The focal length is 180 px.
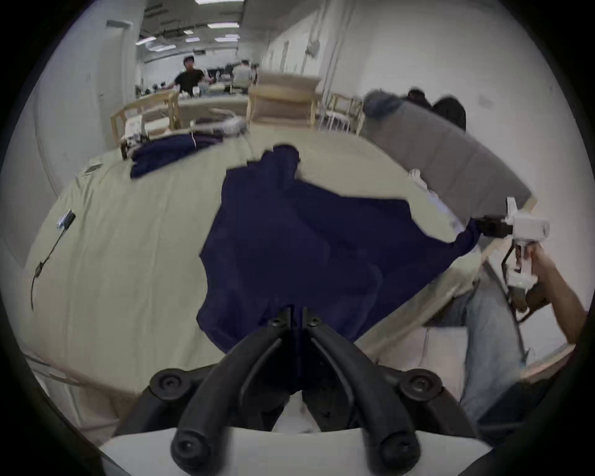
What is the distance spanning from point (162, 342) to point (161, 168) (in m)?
0.56

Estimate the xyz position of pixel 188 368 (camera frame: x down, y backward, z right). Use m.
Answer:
(0.186, -0.173, -0.156)

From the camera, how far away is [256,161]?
542 mm

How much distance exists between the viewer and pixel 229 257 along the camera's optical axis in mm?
296

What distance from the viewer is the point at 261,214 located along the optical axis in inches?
14.16

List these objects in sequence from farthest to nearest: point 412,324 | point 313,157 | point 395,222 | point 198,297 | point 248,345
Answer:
point 313,157 → point 395,222 → point 412,324 → point 198,297 → point 248,345

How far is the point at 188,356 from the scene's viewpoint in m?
0.19

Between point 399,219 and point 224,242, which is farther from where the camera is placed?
point 399,219

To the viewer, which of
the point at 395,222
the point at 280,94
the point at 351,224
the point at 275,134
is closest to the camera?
the point at 351,224

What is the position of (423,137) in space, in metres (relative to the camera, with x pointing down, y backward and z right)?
(-0.527, -0.669, 0.657)

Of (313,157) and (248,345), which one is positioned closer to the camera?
(248,345)

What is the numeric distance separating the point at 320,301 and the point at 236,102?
2110 mm

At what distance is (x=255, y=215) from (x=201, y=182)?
228 mm

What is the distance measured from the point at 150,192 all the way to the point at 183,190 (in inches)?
4.45

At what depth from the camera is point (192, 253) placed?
11.66 inches

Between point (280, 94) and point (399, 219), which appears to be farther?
point (280, 94)

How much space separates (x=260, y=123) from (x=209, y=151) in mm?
787

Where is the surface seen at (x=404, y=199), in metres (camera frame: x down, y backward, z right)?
(-0.150, -0.582, 0.404)

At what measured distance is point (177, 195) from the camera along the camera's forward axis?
388mm

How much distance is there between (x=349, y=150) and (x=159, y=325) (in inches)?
38.73

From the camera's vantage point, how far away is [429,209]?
1.938 feet

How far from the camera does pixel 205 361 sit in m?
0.19

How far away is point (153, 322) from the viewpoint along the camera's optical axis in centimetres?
20.0
